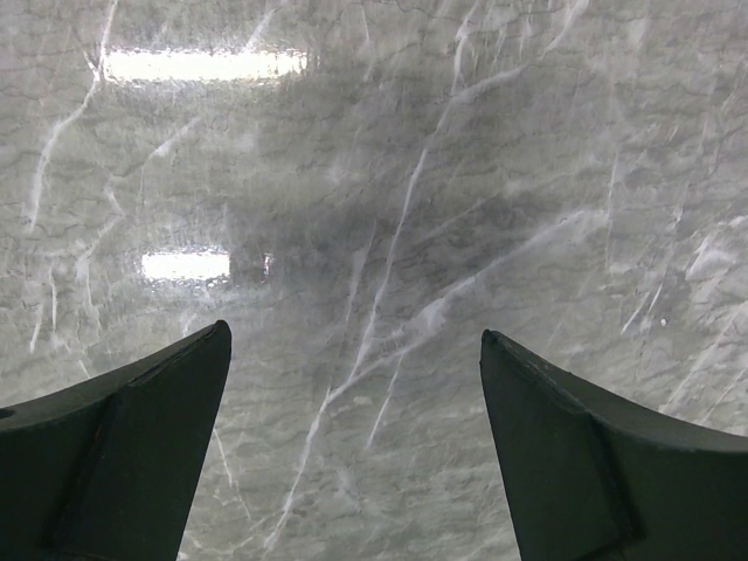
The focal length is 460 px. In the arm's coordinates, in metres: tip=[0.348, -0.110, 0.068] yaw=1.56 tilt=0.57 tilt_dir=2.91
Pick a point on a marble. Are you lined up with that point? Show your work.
Marble: at (369, 181)
Spot straight below the gripper: (342, 282)
Error right in the image ≈ 0.012 m
Error up in the image ≈ 0.044 m
Image right, in the arm's axes = (cos(yaw), sin(yaw)) = (cos(1.56), sin(1.56)) = (0.011, 1.000)
Image up, in the arm's axes = (-sin(yaw), cos(yaw)) = (-1.000, 0.011)
Move = error right × image right + error up × image up = 0.012 × (0.011, 1.000) + 0.044 × (-1.000, 0.011) = (-0.044, 0.012) m
Target = tip + move = (0.348, -0.110) + (-0.044, 0.012) = (0.304, -0.098) m
Length of the move = √((-0.044)² + 0.012²) = 0.046 m
Lined up (within 0.02 m)? 0.046 ≥ 0.02, so no
